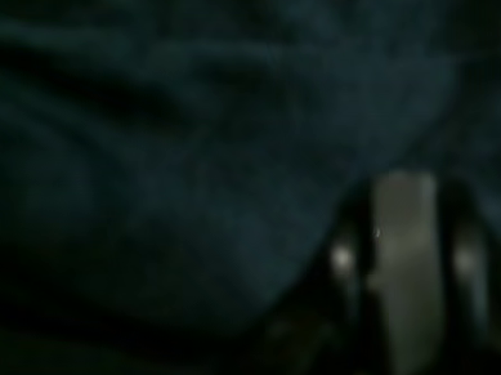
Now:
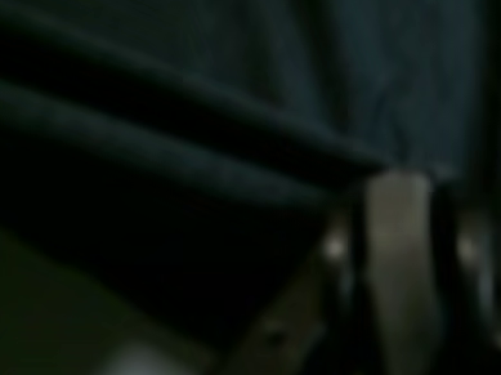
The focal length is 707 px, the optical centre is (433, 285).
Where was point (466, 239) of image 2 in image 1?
on the gripper
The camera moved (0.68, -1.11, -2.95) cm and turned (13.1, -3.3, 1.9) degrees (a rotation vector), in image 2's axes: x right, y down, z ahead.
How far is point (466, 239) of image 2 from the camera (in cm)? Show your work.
Same point in image 1: it moves with the camera, so can't triangulate
Depth ≈ 9.5 cm
